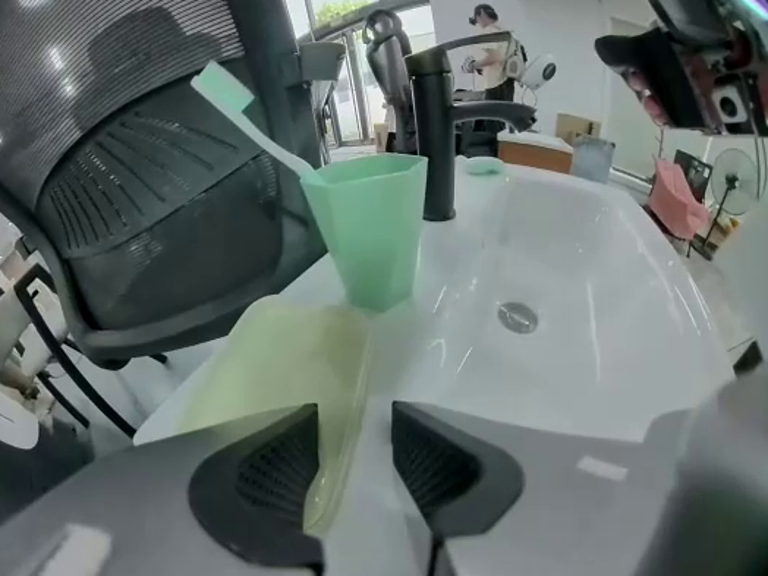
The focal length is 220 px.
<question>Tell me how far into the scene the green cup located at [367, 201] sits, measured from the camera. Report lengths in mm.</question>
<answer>101</answer>
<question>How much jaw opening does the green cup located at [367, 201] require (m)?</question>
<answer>0.057</answer>
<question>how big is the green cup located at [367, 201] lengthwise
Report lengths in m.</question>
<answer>0.101</answer>
